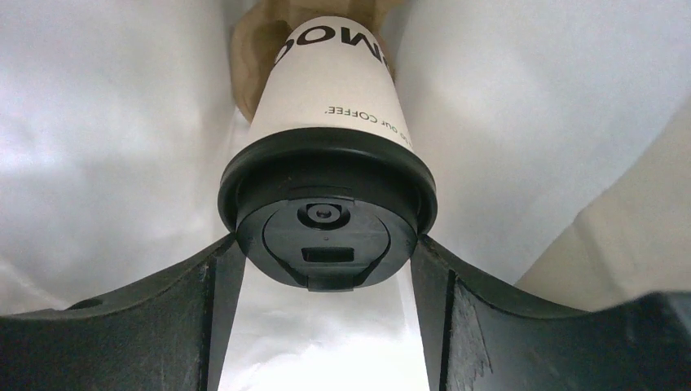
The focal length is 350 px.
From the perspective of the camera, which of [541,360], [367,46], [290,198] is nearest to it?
[541,360]

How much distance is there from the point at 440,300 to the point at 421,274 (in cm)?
2.3

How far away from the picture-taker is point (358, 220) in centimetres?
12.3

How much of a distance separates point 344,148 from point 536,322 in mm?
73

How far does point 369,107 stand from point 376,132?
1.5cm

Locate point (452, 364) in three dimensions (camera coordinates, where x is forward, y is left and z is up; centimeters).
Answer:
(9.3, -2.8, -4.4)

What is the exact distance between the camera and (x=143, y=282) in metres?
0.089

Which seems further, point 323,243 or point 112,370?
point 323,243

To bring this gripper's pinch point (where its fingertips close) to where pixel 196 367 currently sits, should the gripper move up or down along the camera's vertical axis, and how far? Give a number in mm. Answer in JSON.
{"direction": "down", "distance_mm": 29}

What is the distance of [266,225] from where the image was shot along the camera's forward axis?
12.3 cm

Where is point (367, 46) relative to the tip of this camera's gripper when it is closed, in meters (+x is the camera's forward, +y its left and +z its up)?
(0.029, -0.019, 0.094)

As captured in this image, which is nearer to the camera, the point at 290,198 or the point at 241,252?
the point at 290,198

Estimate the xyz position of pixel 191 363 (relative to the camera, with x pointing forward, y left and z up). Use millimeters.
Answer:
(93, 41, -44)

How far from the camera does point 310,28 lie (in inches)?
7.27

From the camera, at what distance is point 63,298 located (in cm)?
31.0

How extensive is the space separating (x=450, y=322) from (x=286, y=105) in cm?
9.3

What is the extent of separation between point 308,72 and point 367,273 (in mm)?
88

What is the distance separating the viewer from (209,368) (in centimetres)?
10.5

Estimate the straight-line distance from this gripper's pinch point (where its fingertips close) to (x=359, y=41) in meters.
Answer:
0.101

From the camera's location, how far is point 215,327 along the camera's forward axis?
0.110m

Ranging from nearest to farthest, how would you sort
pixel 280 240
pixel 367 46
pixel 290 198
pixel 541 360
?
pixel 541 360, pixel 290 198, pixel 280 240, pixel 367 46

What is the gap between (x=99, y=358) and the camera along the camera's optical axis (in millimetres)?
58

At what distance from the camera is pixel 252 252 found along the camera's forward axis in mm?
136

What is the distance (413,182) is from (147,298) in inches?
3.37

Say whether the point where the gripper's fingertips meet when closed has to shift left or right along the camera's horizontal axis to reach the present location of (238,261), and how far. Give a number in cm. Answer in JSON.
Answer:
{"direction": "left", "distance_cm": 3.4}

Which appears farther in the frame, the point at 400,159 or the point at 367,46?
the point at 367,46

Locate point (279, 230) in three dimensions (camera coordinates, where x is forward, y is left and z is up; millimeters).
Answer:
(126, 24, -11)
